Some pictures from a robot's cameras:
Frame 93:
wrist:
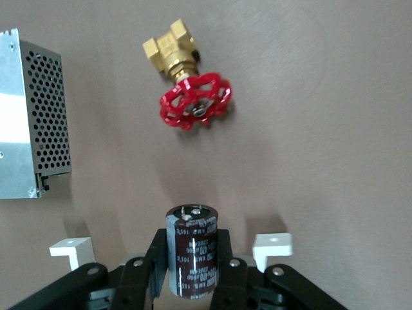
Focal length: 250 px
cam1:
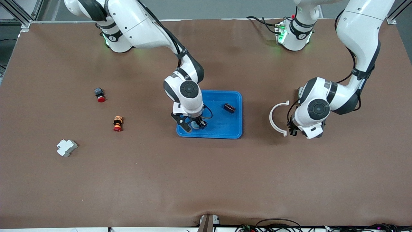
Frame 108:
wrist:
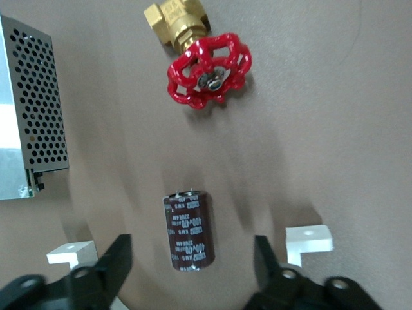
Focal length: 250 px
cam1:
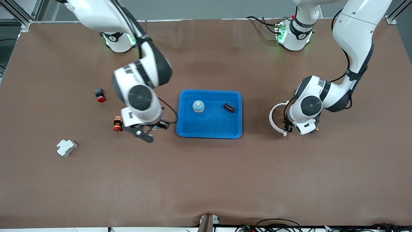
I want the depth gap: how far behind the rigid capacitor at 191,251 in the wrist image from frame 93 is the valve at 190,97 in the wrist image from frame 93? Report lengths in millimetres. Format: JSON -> {"result_mm": 20}
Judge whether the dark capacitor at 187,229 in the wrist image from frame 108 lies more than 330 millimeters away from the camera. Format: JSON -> {"result": false}
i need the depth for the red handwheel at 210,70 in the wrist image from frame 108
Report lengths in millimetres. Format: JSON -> {"result_mm": 127}
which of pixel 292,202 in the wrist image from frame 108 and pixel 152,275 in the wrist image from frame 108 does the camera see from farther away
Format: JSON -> {"result": "pixel 152,275 in the wrist image from frame 108"}
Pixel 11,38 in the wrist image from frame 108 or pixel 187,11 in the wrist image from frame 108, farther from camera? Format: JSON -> {"result": "pixel 11,38 in the wrist image from frame 108"}
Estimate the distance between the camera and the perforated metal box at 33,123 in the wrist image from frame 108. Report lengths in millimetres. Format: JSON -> {"result_mm": 177}
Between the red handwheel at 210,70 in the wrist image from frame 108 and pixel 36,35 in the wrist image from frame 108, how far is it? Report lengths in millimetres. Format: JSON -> {"result_mm": 152}
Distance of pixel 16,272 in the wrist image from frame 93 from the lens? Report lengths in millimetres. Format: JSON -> {"result_mm": 252}
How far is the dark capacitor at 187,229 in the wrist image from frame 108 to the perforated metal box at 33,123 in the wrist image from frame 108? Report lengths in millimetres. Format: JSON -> {"result_mm": 134}
